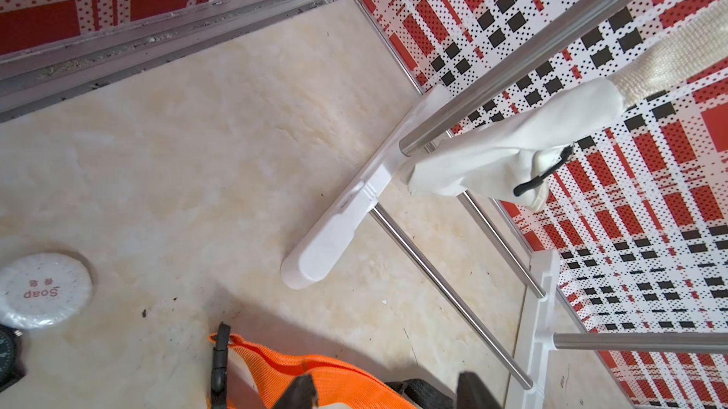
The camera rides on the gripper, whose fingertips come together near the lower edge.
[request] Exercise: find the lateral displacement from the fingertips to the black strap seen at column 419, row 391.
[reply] right 4.0 centimetres
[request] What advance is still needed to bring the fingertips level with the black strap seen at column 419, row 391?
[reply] 15.6 centimetres
